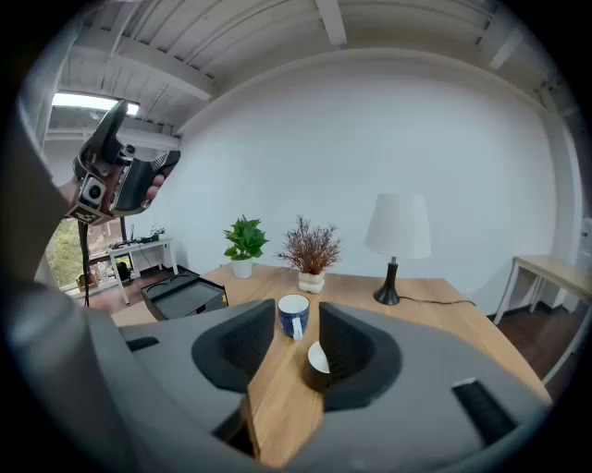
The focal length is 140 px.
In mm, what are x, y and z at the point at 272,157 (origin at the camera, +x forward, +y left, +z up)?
(1171, 217, 712)

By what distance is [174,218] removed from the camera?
6.874 feet

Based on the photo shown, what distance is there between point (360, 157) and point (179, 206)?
2685 mm

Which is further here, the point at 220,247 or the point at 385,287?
the point at 220,247

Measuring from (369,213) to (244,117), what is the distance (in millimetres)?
1617

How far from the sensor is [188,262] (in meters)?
2.062

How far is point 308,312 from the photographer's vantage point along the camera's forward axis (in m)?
0.303

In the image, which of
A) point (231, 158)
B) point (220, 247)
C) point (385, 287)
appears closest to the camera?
point (385, 287)

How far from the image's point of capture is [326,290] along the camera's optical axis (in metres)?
0.519

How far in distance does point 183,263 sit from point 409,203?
10.045ft

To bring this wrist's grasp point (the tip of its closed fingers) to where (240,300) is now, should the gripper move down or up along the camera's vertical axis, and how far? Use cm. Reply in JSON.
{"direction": "down", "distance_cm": 18.1}

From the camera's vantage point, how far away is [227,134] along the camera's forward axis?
4.452 feet

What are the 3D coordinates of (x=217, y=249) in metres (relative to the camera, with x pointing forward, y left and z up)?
(1.673, 1.017, -0.191)

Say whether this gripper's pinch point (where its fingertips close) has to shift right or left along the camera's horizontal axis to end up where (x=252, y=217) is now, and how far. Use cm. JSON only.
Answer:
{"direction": "left", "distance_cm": 43.9}

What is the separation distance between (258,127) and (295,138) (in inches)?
18.42

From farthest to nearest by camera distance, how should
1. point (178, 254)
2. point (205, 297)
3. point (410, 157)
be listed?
point (178, 254) → point (410, 157) → point (205, 297)

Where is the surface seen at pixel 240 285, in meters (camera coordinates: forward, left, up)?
(0.553, 0.235, -0.216)

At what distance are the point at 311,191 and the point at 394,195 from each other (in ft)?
2.627

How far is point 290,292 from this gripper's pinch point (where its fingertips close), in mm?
441

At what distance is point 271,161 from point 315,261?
108.7 cm

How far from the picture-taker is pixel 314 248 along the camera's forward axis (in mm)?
464

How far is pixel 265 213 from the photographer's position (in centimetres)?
129.8

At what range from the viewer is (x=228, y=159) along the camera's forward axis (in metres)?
1.391

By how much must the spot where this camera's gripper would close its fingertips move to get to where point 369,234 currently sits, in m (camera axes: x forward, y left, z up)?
(0.295, -0.233, 0.056)

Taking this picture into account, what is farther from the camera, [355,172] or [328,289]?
[355,172]

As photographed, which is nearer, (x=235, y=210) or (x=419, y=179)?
(x=419, y=179)

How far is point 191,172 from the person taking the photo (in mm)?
1732
